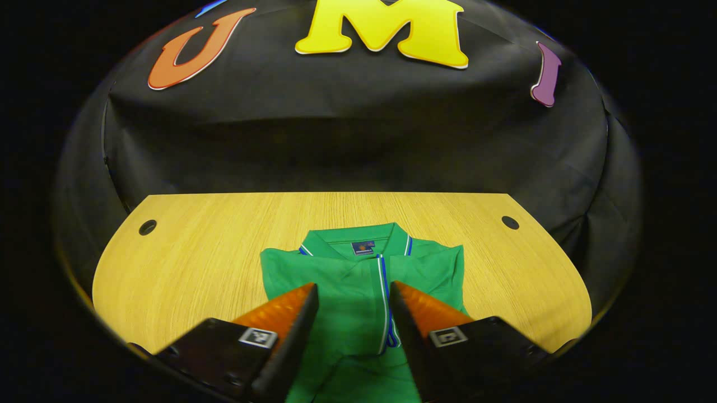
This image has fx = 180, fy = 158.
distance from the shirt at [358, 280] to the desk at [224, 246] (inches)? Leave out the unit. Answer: 8.8
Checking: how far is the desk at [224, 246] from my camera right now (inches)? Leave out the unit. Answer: 8.9
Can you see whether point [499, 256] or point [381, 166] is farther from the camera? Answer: point [381, 166]
